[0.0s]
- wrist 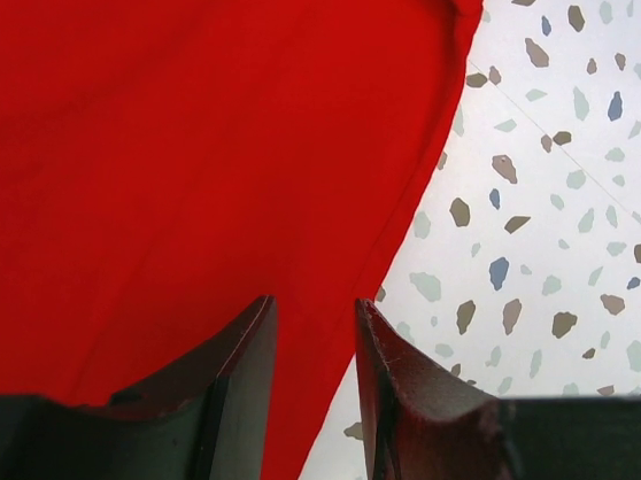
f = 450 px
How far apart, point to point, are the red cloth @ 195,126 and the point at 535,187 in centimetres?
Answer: ~19.1 centimeters
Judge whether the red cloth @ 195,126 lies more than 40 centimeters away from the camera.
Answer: no
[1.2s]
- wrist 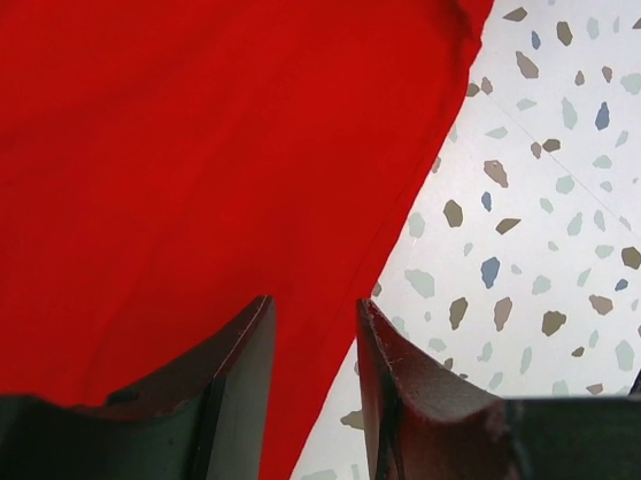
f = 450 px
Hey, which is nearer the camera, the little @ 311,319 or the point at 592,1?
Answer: the little @ 311,319
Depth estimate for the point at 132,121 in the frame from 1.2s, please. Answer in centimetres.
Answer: ~21.0 centimeters
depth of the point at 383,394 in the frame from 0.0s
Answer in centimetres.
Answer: ~7.5 centimeters
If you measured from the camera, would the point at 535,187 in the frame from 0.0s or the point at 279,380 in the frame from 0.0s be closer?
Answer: the point at 279,380 in the frame from 0.0s
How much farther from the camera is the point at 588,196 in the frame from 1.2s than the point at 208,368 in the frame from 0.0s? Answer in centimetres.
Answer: 19.5 centimeters
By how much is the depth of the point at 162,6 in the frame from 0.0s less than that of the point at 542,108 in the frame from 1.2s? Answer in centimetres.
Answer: 7.9 centimeters
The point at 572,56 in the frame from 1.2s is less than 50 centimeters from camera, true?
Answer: yes
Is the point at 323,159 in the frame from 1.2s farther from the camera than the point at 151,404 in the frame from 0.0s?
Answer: yes
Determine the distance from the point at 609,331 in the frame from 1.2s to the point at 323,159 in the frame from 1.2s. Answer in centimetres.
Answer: ~22.2 centimeters
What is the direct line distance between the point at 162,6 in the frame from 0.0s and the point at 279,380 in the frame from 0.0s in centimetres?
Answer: ~17.8 centimeters
